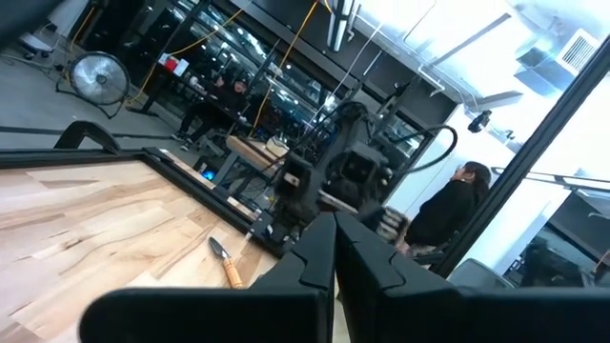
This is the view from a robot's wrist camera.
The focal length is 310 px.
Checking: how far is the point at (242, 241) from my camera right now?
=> Approximately 80.2 cm.
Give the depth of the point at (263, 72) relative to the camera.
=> About 468.7 cm from the camera.
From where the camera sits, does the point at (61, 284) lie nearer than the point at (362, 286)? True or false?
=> false
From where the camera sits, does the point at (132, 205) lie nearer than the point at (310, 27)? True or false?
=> true
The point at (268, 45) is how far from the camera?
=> Maybe 469.2 cm.
